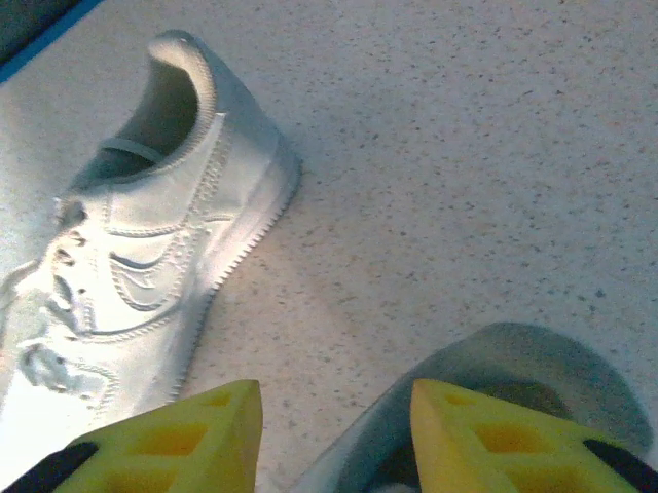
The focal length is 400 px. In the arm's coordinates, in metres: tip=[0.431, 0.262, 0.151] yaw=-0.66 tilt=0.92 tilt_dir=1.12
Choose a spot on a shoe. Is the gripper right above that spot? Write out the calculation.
Shoe: pixel (179, 194)
Where the gripper would land: (376, 411)
Gap right in the image ≈ -0.100 m
Gap up in the image ≈ 0.109 m
Image right, in the arm's axes = (cos(yaw), sin(yaw)) = (cos(-0.66), sin(-0.66)) = (0.790, -0.613)
Image up, in the arm's axes = (-sin(yaw), cos(yaw)) = (0.613, 0.790)
Move = gap right · image right + gap up · image up = -0.100 · (0.790, -0.613) + 0.109 · (0.613, 0.790) = (-0.012, 0.147) m
Target = tip + move = (0.431, 0.262) + (-0.012, 0.147) = (0.419, 0.409) m
Distance to move = √((-0.012)² + 0.147²) = 0.147 m
Lined up (within 0.02 m)? 0.147 ≥ 0.02, so no
